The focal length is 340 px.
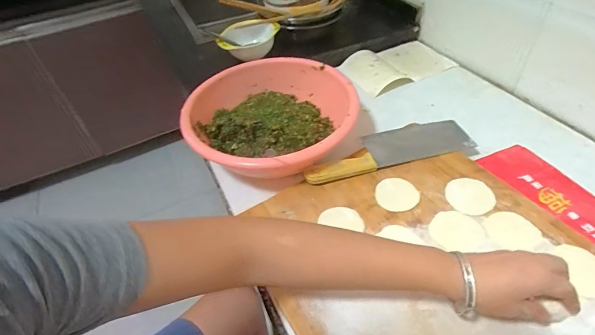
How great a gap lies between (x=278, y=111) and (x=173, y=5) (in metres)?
0.718

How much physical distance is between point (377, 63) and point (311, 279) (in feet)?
1.840

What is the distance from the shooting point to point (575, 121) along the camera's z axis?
2.063 feet

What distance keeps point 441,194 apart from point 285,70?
0.372 m

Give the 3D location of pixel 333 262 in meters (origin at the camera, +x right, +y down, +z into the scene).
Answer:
(0.035, 0.093, 0.339)

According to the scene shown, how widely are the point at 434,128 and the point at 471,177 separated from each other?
116mm

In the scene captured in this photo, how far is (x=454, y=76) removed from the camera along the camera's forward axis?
2.425ft

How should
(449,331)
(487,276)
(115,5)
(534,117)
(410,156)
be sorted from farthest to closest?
1. (115,5)
2. (534,117)
3. (410,156)
4. (449,331)
5. (487,276)

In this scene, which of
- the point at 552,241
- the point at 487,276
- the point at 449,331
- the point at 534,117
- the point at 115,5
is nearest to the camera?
the point at 487,276

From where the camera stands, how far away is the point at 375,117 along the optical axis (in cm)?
70.3

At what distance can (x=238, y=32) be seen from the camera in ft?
2.450

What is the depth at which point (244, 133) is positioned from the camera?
62.1 cm

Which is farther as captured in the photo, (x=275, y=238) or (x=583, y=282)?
(x=583, y=282)

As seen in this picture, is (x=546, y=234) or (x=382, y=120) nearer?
(x=546, y=234)

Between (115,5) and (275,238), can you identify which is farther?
(115,5)

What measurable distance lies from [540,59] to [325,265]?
59.3 cm

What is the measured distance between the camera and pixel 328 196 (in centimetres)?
52.1

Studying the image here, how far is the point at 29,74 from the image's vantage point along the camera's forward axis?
4.222ft

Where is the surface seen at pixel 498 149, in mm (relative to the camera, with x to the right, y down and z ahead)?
(346, -31, 593)

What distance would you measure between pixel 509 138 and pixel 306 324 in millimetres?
477

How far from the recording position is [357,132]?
2.032 feet

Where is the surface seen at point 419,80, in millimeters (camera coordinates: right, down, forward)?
(262, -187, 741)

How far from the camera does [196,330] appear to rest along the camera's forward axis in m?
0.620
